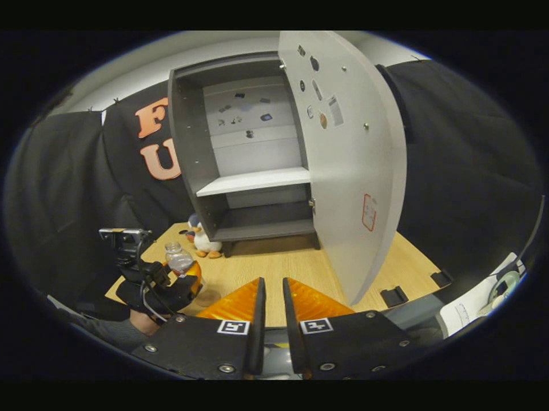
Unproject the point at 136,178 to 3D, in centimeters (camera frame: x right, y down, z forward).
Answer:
(-79.7, -18.2, 82.5)

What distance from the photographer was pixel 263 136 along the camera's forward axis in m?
0.78

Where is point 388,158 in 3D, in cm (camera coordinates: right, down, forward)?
(9.8, -4.6, 13.1)

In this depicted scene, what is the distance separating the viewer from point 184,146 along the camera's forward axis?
20.09 inches

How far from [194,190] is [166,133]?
56.1 centimetres

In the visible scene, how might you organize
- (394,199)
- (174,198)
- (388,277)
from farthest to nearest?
(174,198) → (388,277) → (394,199)

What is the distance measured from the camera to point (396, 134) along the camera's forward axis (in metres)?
0.11

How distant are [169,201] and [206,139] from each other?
51.1 cm

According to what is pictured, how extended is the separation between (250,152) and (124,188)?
30.74 inches

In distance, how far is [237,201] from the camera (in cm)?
95.8

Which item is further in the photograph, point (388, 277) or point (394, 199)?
point (388, 277)

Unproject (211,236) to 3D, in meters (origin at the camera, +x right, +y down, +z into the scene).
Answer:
(-0.237, 0.131, 0.654)

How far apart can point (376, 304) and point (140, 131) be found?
135.0 centimetres

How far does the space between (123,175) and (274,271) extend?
3.311ft

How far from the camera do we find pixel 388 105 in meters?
0.11

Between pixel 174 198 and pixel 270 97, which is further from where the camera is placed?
pixel 174 198

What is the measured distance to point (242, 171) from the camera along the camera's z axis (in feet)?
2.78

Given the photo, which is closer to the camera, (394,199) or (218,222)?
(394,199)

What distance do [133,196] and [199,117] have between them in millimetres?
673

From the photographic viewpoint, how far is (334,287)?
1.575 ft

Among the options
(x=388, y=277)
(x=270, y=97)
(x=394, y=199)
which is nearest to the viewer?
(x=394, y=199)

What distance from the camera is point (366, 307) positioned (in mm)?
377

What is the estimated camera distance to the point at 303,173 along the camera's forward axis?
26.52 inches
